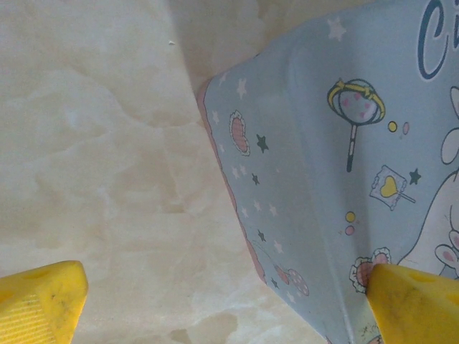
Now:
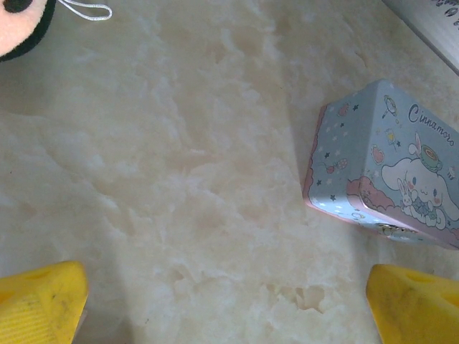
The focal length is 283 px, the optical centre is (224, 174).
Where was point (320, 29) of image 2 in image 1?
out of view
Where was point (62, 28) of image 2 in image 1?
out of view
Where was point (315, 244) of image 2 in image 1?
[209, 244]
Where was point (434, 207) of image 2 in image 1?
out of view
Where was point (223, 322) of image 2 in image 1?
out of view
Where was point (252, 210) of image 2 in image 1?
[12, 215]
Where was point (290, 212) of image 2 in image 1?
[132, 195]
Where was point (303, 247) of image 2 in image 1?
[176, 258]
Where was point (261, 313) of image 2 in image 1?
out of view
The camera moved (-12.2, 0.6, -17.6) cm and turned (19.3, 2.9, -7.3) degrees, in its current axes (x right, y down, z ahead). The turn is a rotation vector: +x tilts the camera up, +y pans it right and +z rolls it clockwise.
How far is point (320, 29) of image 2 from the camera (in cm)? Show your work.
In image 1: out of view, so can't triangulate
Estimated depth ≈ 34.5 cm
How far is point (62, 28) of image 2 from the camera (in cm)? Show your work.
In image 1: out of view, so can't triangulate
Estimated depth ≈ 21.8 cm
